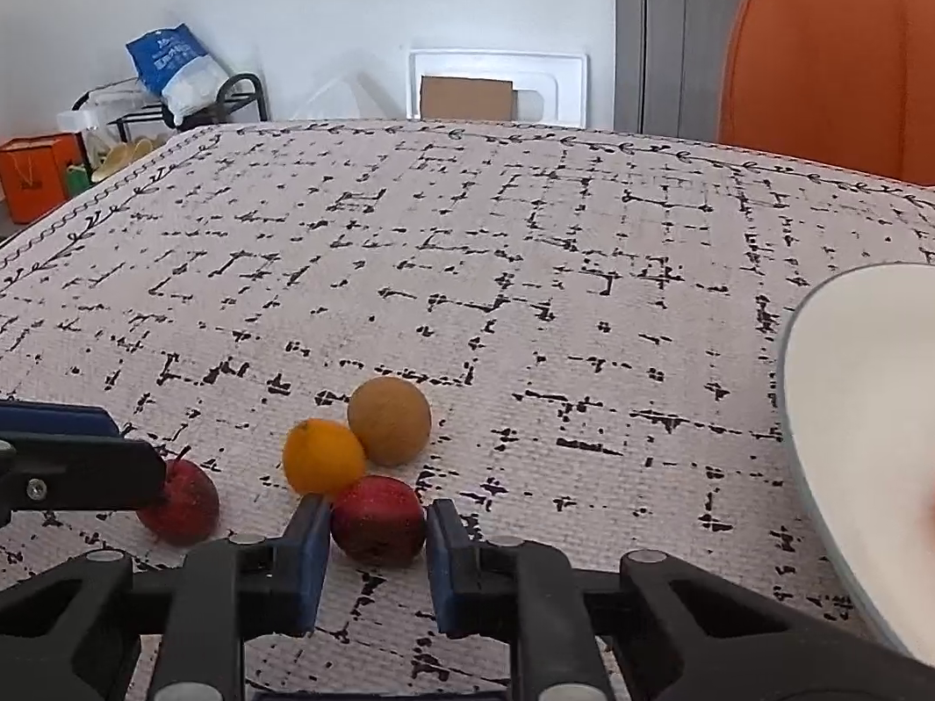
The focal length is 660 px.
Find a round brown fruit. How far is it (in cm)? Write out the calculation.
Position in the image: (388, 421)
Opposite edges: (368, 379), (416, 459)
Apparent size = √((416 - 368)² + (459 - 379)²) = 93 px
True size ≈ 2.8 cm
Depth = focal length × true size / apparent size = 660 × 2.8 / 93 = 19.9 cm
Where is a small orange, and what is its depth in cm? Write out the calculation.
Position in the image: (325, 456)
Opposite edges: (283, 453), (367, 464)
Apparent size = √((367 - 283)² + (464 - 453)²) = 85 px
True size ≈ 2.2 cm
Depth = focal length × true size / apparent size = 660 × 2.2 / 85 = 17.1 cm
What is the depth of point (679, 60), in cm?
133.7
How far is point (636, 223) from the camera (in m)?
0.301
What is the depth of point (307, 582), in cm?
9.6
